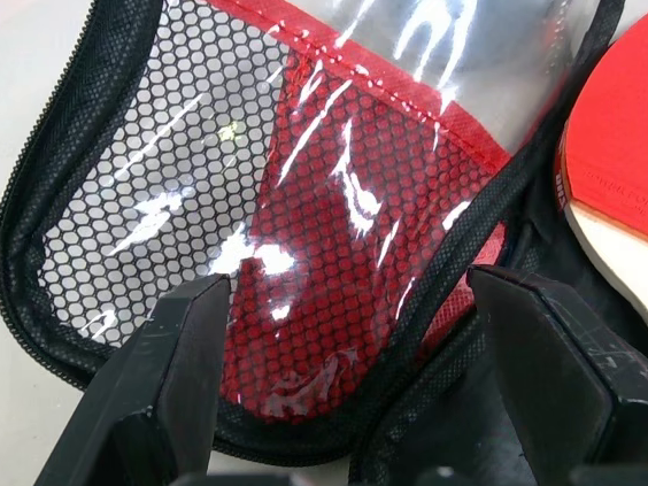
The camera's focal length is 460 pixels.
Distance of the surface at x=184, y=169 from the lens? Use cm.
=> Roughly 13.1 centimetres from the viewpoint.
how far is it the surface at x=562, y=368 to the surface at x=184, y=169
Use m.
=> It comes to 0.106 metres.
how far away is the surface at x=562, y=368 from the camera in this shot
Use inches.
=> Depth: 2.8 inches.
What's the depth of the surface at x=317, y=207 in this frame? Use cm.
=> It's roughly 13.2 centimetres from the lens.
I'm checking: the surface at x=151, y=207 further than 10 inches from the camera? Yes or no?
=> No.
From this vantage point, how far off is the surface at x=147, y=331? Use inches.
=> Its depth is about 2.8 inches.
